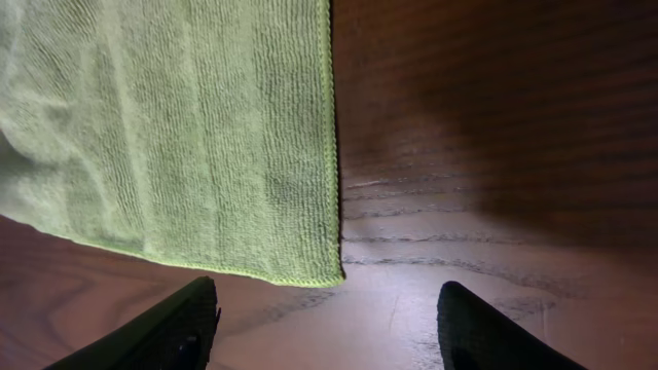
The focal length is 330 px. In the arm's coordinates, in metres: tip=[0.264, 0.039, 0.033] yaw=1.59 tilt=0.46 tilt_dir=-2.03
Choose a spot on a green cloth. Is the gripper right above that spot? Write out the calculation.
Green cloth: at (168, 139)
Going straight down, the gripper lands at: (369, 250)
Gap right in the picture: about -0.106 m
Gap up in the picture: about 0.040 m
Picture right, in the arm's axes = (cos(yaw), sin(yaw)) = (cos(1.59), sin(1.59)) = (-0.019, 1.000)
Picture up, in the arm's axes = (-sin(yaw), cos(yaw)) = (-1.000, -0.019)
Move = gap right * picture right + gap up * picture up = -0.106 * (-0.019, 1.000) + 0.040 * (-1.000, -0.019) = (-0.038, -0.107) m
Goal = tip + move = (0.264, 0.039) + (-0.038, -0.107) = (0.226, -0.068) m
Distance to move = sqrt((-0.038)^2 + (-0.107)^2) = 0.114 m
Lined up (within 0.02 m)? 0.114 >= 0.02, so no
